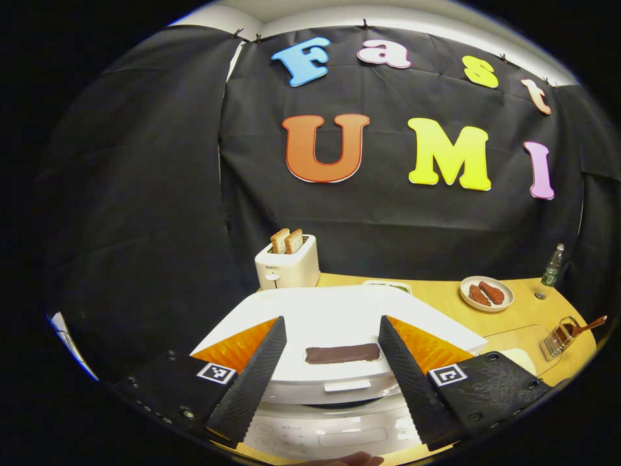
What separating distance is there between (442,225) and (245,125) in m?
0.861

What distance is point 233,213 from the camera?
78.3 cm

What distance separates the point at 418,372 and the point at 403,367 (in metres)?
0.017

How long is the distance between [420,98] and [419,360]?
0.862 meters

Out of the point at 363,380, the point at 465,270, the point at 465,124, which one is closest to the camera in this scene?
the point at 363,380

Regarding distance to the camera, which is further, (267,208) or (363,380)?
(267,208)

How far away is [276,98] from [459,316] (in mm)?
1031

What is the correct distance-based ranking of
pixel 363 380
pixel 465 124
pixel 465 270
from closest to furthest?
pixel 363 380
pixel 465 124
pixel 465 270

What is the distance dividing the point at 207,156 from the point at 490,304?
1.092 metres

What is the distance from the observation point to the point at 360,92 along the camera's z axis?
1.891 feet

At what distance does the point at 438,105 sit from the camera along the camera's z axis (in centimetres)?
51.7

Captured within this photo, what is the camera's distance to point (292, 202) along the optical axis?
2.424 feet

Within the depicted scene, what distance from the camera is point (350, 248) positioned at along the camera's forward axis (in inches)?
29.49

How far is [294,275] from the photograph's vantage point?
489 millimetres

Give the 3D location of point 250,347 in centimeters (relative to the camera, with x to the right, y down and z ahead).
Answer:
(-3.6, 7.1, 9.4)

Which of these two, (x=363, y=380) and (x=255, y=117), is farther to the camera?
(x=255, y=117)

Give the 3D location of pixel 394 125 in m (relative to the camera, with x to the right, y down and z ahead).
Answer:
(0.281, -0.440, 0.594)

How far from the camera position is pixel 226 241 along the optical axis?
0.791 metres

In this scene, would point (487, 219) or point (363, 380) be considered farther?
point (487, 219)

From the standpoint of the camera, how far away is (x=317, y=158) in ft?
2.244

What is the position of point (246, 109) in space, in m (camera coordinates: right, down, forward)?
(-0.279, -0.550, 0.650)

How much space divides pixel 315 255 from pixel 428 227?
42.3 cm

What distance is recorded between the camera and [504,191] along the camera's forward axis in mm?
515
